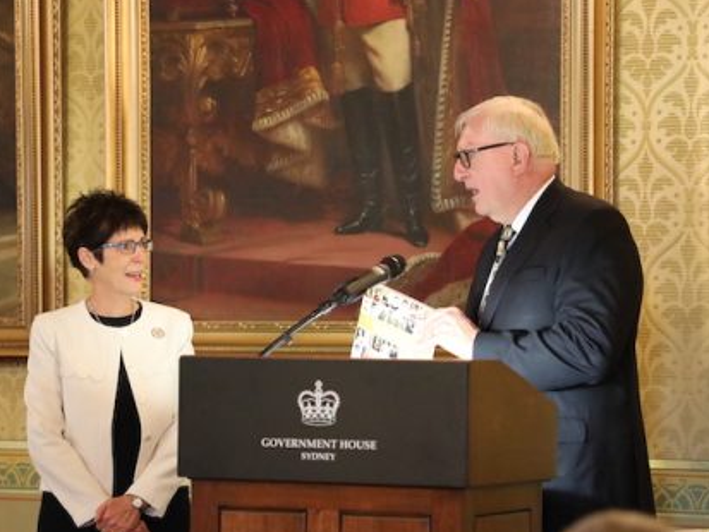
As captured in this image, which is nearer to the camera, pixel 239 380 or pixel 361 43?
pixel 239 380

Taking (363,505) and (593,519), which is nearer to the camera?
(593,519)

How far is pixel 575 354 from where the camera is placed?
417 cm

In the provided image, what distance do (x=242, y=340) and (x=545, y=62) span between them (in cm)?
157

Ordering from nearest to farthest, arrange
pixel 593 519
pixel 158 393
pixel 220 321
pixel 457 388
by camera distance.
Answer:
pixel 593 519, pixel 457 388, pixel 158 393, pixel 220 321

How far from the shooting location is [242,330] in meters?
6.23

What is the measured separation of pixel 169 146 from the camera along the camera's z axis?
636cm

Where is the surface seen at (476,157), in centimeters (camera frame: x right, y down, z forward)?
(35, -31, 457)

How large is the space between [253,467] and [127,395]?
5.67 ft

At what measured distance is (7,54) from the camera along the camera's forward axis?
6551mm

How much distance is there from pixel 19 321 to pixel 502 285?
8.88 feet

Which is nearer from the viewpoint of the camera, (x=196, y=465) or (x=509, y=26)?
(x=196, y=465)

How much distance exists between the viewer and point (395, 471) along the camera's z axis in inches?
137

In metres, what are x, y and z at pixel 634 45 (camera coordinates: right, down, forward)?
(1.02, -0.81, 5.93)

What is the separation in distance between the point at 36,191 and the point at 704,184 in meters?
2.63

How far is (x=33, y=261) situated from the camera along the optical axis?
649 cm

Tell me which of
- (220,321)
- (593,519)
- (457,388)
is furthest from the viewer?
(220,321)

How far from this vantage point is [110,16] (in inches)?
252

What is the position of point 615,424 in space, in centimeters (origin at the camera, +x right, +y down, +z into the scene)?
(70, 42, 429)

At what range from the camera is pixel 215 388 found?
3.63 metres

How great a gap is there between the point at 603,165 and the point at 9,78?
2.45 metres

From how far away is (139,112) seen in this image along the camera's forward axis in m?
6.38

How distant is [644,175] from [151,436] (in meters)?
2.05
